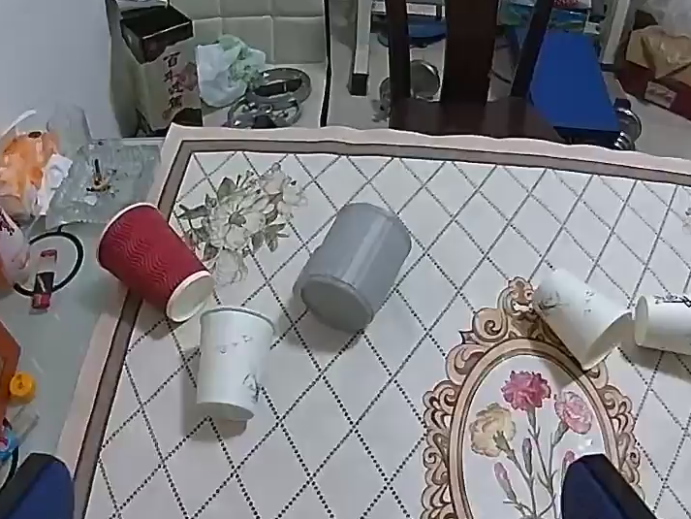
Were the grey cup at <349, 275> swapped with the red ribbed cup at <144, 253>, would the grey cup at <349, 275> move toward the left side of the frame?
Yes
From the camera's viewpoint, on which side of the white paper cup at <236, 337> is the grey cup at <349, 275> located: right or left?
Right
